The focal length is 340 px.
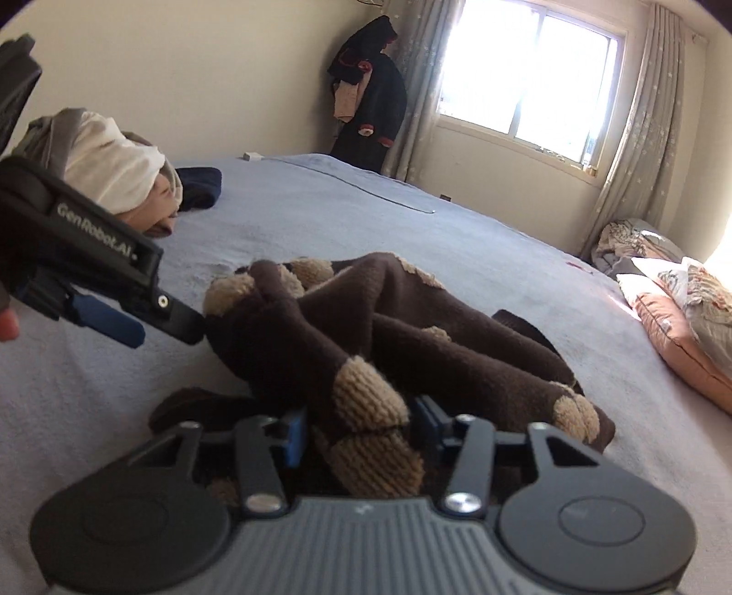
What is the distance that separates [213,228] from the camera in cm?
53.7

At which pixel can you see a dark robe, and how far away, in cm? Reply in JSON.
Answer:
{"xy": [371, 92], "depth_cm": 197.8}

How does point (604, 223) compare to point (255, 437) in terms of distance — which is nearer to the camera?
point (255, 437)

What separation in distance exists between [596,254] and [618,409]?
187.2cm

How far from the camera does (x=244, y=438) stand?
79 millimetres

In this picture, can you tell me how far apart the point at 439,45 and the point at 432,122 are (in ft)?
2.123

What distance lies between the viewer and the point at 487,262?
29.97 inches

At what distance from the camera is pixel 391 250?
2.107ft

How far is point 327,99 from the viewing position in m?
2.251

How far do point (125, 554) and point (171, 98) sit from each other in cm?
194.3

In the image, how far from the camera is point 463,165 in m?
2.258

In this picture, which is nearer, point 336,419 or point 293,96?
point 336,419

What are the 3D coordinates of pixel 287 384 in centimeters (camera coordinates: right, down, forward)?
(-3.3, 2.7, 14.4)

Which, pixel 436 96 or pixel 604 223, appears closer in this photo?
pixel 604 223

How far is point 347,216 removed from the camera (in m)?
0.787

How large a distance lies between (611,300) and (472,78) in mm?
2137

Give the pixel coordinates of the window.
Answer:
(526, 78)

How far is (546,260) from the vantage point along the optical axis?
101.1cm

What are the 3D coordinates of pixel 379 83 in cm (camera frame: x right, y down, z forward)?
(10.8, -166.2, 195.8)
